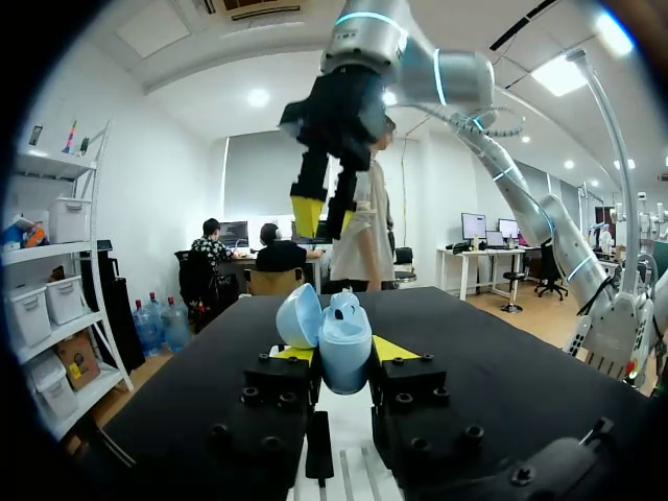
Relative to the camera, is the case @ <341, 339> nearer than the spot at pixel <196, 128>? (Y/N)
Y
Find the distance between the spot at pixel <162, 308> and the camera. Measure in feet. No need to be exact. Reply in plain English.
It's about 5 ft away.
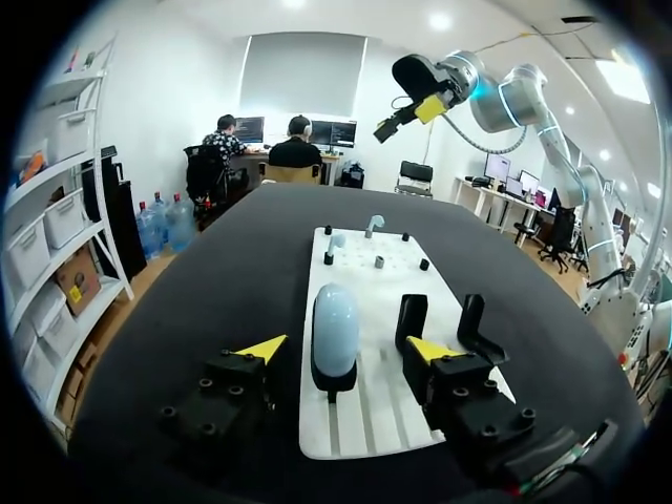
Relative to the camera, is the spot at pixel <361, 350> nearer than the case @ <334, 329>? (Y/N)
N
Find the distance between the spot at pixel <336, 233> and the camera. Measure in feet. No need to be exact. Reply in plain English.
It's about 1 ft away.
